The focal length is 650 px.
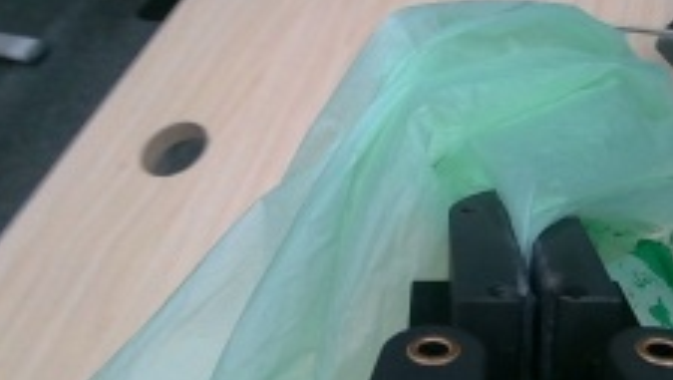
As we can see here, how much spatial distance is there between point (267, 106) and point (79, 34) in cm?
152.6

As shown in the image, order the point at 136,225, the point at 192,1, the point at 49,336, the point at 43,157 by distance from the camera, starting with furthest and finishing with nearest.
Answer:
the point at 43,157 > the point at 192,1 > the point at 136,225 > the point at 49,336

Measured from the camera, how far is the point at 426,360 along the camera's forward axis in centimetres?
6.8

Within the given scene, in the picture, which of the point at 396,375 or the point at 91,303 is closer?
the point at 396,375

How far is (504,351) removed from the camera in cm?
7.8

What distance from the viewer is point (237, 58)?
1.732 ft

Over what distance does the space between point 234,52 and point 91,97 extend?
1247 mm

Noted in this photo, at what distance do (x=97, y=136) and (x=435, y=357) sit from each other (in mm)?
486

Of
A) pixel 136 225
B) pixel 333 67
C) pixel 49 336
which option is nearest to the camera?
pixel 49 336

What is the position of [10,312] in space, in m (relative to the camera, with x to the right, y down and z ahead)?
(-0.198, 0.076, 0.439)

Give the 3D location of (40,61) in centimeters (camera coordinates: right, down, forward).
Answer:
(-74.1, -32.8, 181.2)

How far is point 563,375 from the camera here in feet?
0.251

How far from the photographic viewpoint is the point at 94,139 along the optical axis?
0.516 m

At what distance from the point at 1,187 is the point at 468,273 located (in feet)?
5.451

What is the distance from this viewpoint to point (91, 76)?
1726 millimetres

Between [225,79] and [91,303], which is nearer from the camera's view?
[91,303]

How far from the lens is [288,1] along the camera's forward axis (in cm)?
55.5

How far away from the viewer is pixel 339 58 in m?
0.498

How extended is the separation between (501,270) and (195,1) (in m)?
0.549

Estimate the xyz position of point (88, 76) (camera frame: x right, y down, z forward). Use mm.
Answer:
(-598, -279, 1728)

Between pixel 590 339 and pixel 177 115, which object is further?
pixel 177 115

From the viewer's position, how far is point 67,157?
51.2 centimetres

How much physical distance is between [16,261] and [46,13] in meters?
1.676
